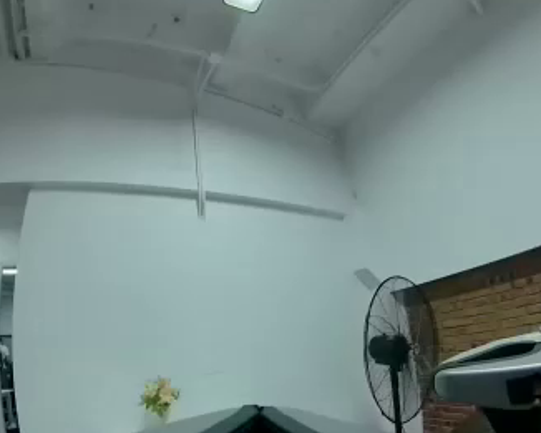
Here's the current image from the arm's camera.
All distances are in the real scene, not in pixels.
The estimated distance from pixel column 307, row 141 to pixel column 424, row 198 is 1.1m.
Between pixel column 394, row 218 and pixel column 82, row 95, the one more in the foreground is pixel column 82, row 95.
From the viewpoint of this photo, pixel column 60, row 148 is 1.2m away.
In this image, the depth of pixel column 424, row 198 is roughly 1.8m.
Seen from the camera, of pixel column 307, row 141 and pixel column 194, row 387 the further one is pixel column 307, row 141.
